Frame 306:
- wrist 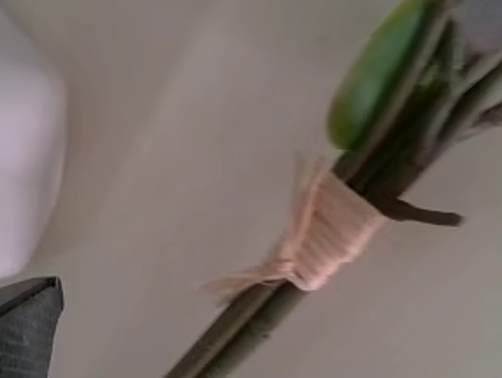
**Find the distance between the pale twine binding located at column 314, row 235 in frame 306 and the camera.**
0.12 metres

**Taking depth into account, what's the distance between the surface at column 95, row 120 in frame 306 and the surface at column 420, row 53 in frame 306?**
0.08 metres

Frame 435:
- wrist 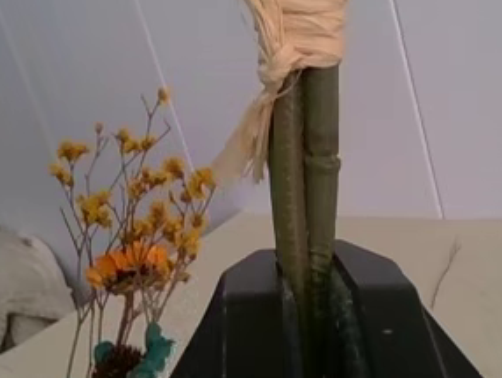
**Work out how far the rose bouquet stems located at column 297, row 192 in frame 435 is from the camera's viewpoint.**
0.08 metres

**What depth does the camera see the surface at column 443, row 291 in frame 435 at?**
0.63 metres

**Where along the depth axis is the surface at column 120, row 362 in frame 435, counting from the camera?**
0.29 metres

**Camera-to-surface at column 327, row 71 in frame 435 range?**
0.08 metres

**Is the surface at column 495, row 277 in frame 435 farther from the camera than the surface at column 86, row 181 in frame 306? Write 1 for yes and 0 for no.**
1

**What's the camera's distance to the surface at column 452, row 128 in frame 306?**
0.12 metres

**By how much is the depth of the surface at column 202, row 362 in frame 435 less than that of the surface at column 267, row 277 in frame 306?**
0.06 metres

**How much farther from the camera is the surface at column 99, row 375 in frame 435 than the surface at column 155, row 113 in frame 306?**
0.13 metres

